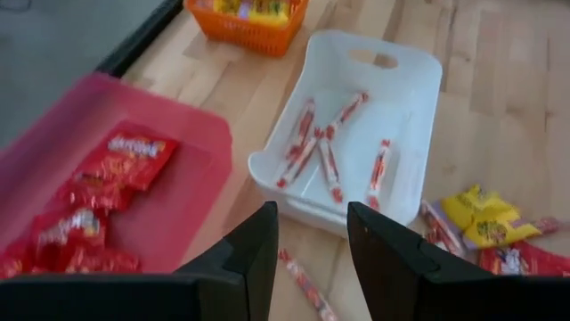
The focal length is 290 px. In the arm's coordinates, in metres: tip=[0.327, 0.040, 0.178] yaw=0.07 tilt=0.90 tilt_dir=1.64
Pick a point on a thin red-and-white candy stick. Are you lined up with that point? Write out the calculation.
Thin red-and-white candy stick: pixel (305, 284)
Spot straight below the gripper: (300, 286)
Gap right in the picture ≈ 0.004 m
Gap up in the picture ≈ 0.001 m
Picture right, in the arm's axes = (cos(yaw), sin(yaw)) = (cos(0.07), sin(0.07)) = (0.998, 0.070)
Picture up, in the arm's axes = (-sin(yaw), cos(yaw)) = (-0.070, 0.998)
Move = gap right × picture right + gap up × picture up = 0.004 × (0.998, 0.070) + 0.001 × (-0.070, 0.998) = (0.004, 0.001) m
Goal = tip + move = (0.327, 0.040) + (0.004, 0.001) = (0.331, 0.041) m
Length of the move = √(0.004² + 0.001²) = 0.004 m
Lined up (within 0.02 m)? 0.004 < 0.02, so yes
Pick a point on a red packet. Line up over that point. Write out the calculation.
Red packet: pixel (127, 160)
Spot straight below the gripper: (300, 286)
Gap right in the picture ≈ -0.185 m
Gap up in the picture ≈ 0.125 m
Picture right, in the arm's axes = (cos(yaw), sin(yaw)) = (cos(0.07), sin(0.07)) = (0.998, 0.070)
Picture up, in the arm's axes = (-sin(yaw), cos(yaw)) = (-0.070, 0.998)
Move = gap right × picture right + gap up × picture up = -0.185 × (0.998, 0.070) + 0.125 × (-0.070, 0.998) = (-0.193, 0.112) m
Goal = tip + move = (0.327, 0.040) + (-0.193, 0.112) = (0.134, 0.152) m
Length of the move = √((-0.193)² + 0.112²) = 0.223 m
Already lined up (within 0.02 m)? 0.223 ≥ 0.02, so no
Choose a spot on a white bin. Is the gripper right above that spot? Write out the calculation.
White bin: pixel (394, 117)
Spot straight below the gripper: (300, 286)
Gap right in the picture ≈ 0.118 m
Gap up in the picture ≈ 0.187 m
Picture right, in the arm's axes = (cos(yaw), sin(yaw)) = (cos(0.07), sin(0.07)) = (0.998, 0.070)
Picture up, in the arm's axes = (-sin(yaw), cos(yaw)) = (-0.070, 0.998)
Move = gap right × picture right + gap up × picture up = 0.118 × (0.998, 0.070) + 0.187 × (-0.070, 0.998) = (0.105, 0.195) m
Goal = tip + move = (0.327, 0.040) + (0.105, 0.195) = (0.432, 0.235) m
Length of the move = √(0.105² + 0.195²) = 0.221 m
Lined up (within 0.02 m)? 0.221 ≥ 0.02, so no
